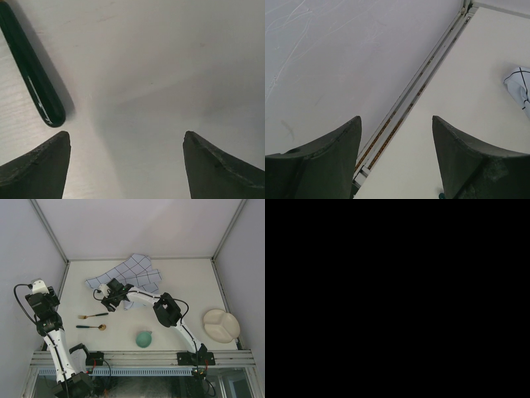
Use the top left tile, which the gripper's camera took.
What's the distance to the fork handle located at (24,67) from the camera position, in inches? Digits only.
6.2
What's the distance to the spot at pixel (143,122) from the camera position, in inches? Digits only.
6.6
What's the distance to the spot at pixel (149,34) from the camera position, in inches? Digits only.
6.3
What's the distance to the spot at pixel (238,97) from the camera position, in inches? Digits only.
6.3
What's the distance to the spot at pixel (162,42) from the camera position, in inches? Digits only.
6.3
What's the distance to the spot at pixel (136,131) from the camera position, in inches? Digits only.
6.6
